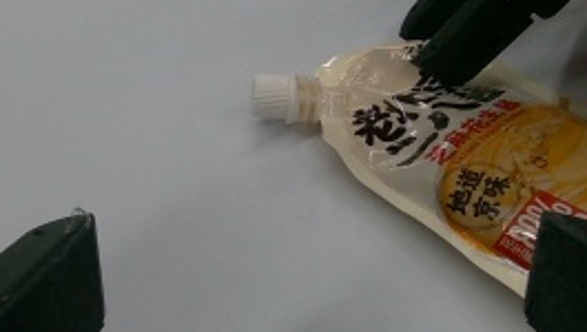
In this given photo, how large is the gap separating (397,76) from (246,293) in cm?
11.5

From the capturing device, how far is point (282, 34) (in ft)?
0.824

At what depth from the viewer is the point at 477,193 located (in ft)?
0.524

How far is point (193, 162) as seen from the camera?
0.200m

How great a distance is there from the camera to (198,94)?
0.228m

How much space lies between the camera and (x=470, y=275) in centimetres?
15.8

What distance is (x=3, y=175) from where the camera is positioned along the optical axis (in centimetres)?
20.5

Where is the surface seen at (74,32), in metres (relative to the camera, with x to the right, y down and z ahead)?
(-0.125, -0.076, 0.272)

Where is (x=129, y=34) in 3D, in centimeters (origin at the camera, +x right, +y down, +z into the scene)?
(-9.1, -7.2, 26.5)

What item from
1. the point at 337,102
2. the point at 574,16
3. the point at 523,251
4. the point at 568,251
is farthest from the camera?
the point at 574,16

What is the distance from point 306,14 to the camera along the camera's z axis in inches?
10.25

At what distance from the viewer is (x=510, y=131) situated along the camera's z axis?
0.571 feet

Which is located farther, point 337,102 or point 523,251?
point 337,102

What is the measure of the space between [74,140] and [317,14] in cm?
13.8

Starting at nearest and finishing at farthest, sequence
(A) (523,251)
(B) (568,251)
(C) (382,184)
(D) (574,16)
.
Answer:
(B) (568,251)
(A) (523,251)
(C) (382,184)
(D) (574,16)

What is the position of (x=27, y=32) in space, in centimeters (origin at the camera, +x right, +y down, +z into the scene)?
(-15.5, -7.8, 27.7)

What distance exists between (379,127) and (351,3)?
0.098m

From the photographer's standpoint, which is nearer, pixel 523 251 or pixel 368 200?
pixel 523 251

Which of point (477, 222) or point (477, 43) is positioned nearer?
point (477, 222)

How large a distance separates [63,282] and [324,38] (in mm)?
195

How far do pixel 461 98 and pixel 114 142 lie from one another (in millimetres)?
148

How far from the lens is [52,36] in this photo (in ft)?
0.894

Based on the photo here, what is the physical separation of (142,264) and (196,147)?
0.190 ft
